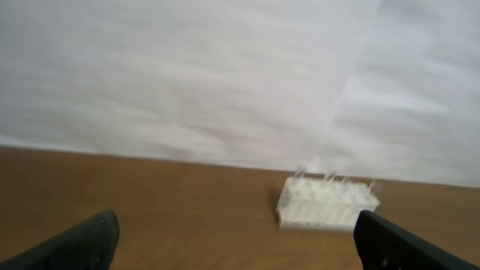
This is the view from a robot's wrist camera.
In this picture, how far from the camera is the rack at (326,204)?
~46.6 centimeters
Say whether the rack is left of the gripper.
No
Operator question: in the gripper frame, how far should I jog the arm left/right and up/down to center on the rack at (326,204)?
15.8 centimeters right, 25.3 centimeters down
